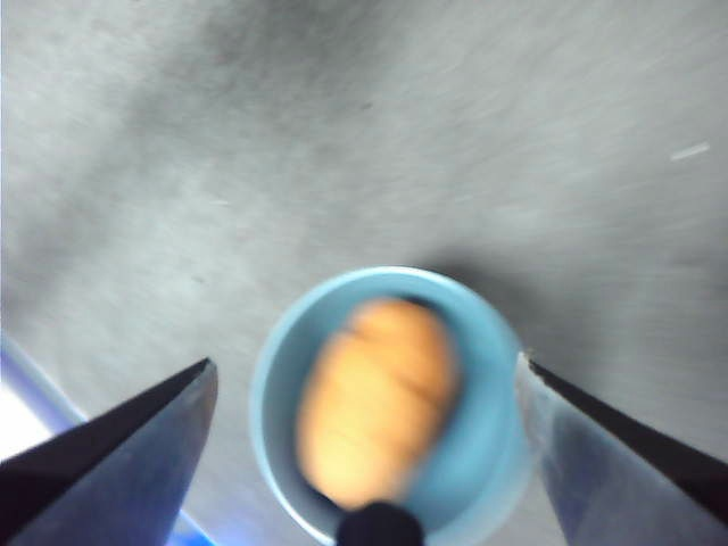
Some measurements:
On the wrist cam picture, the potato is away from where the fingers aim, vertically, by 6 cm down.
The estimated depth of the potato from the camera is 22 cm.
